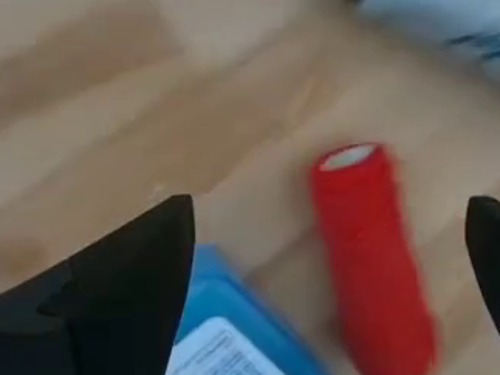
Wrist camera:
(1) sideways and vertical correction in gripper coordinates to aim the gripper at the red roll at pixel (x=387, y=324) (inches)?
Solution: right: 1.5 inches, down: 4.5 inches
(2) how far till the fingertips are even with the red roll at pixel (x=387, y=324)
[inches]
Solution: 3.8 inches
